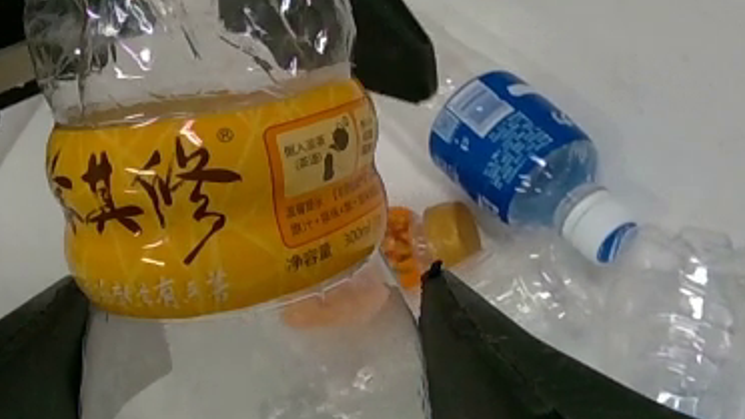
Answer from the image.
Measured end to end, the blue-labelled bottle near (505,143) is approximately 115 millimeters.
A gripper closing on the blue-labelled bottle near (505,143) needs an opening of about 60 millimeters.
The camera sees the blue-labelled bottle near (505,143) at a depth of 396 millimeters.
